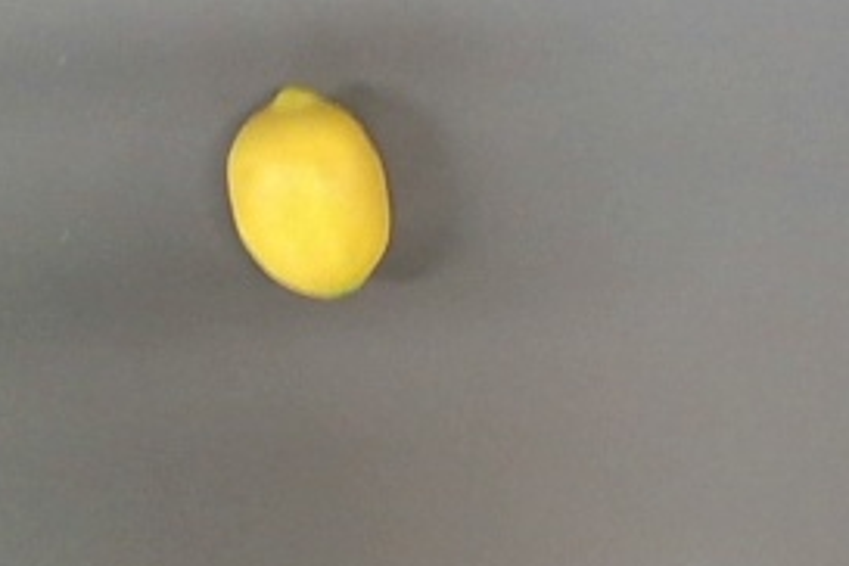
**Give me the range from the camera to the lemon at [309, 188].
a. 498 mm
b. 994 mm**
a

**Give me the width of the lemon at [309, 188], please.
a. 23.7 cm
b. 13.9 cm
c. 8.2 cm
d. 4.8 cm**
c

